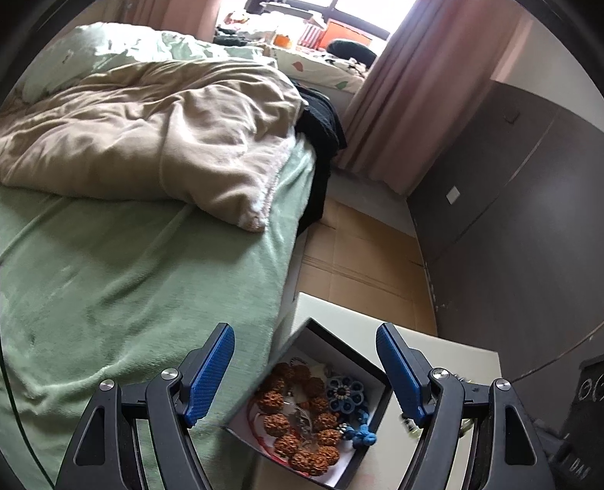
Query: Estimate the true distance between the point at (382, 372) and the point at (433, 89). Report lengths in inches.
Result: About 58.8 inches apart.
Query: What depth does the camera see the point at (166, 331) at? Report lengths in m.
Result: I'd say 0.187 metres.
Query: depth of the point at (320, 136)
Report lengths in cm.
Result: It's about 61.5 centimetres away.
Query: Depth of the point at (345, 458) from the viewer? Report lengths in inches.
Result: About 5.2 inches from the camera.
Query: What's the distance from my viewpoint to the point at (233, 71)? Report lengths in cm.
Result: 45.5 centimetres, roughly.
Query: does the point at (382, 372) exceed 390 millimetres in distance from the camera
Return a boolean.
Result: false
